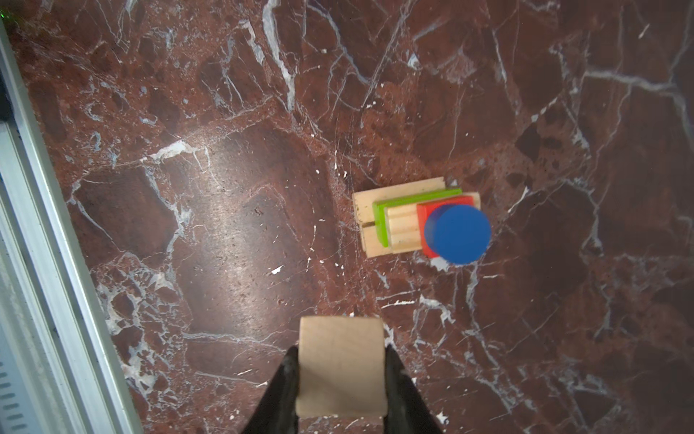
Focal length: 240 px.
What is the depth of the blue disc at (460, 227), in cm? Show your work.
Actual size ≈ 3.0 cm
Opposite edges: (440, 256), (475, 208)
Apparent size = √((475 − 440)² + (256 − 208)²) = 59 px
Depth = focal length × actual size ÷ apparent size = 240 × 3.0 ÷ 59 = 12.2 cm
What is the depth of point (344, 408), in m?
0.079
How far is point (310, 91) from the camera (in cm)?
22.0
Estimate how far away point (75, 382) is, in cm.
25.0
